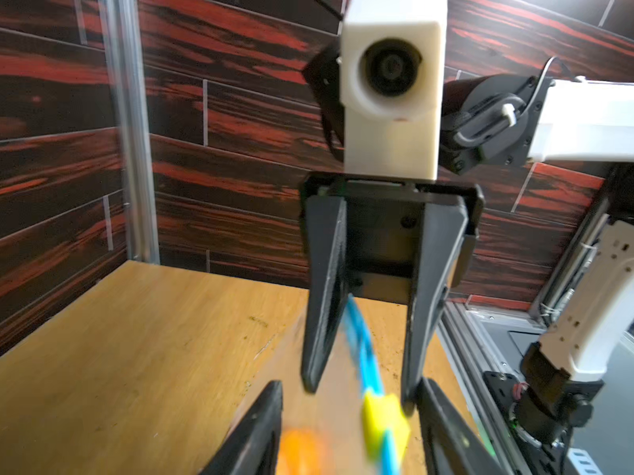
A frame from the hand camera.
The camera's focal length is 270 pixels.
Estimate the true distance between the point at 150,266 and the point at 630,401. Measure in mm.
I'd say 1025 millimeters.

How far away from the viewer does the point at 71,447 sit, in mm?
Roughly 324 millimeters from the viewpoint.

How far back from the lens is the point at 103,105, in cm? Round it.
Close to 49 centimeters.

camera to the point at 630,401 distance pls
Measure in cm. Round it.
I'd say 46 centimeters.

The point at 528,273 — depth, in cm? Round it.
Depth: 63 centimeters.

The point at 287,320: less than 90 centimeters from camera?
Yes

